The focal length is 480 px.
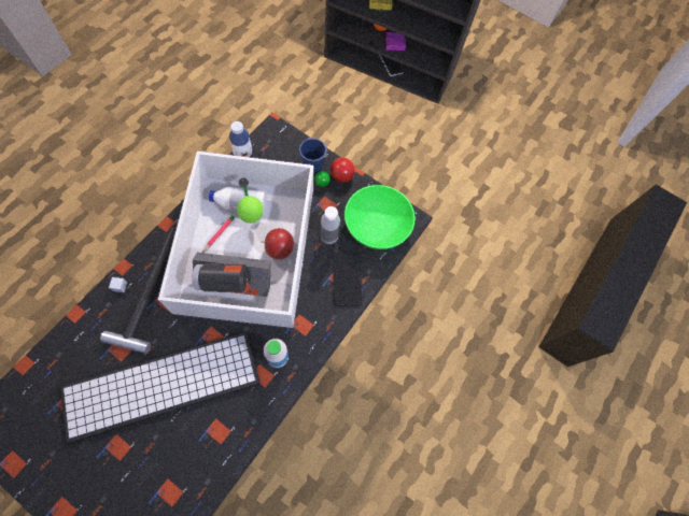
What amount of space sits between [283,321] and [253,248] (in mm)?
232

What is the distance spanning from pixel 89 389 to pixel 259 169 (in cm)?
66.6

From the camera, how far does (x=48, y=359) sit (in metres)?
1.126

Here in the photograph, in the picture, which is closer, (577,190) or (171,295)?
(171,295)

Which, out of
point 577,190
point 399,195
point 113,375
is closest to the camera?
point 113,375

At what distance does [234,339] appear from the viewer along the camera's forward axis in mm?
1155

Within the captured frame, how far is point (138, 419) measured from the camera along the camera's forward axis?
42.37 inches

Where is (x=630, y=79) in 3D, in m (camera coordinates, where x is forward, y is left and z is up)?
(2.395, -1.430, 0.897)

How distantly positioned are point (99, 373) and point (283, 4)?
205.5 centimetres

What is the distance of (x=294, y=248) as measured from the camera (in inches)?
49.98

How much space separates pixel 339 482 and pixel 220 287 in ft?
2.977

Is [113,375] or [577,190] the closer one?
[113,375]

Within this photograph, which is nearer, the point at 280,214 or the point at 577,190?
the point at 280,214

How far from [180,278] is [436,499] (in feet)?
3.720

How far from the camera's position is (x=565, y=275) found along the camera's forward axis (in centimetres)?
196.4

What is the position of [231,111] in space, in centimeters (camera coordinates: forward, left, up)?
(216.5, 50.9, 66.5)

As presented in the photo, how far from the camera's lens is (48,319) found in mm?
1761

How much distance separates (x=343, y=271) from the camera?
1.249 metres

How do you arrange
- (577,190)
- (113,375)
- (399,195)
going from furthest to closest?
(577,190)
(399,195)
(113,375)

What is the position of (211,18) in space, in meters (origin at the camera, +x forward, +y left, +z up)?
(2.366, 0.657, 1.184)

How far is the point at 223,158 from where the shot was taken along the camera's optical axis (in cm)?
123.4

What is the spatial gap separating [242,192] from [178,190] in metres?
0.861

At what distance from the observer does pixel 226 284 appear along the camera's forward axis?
1090 millimetres
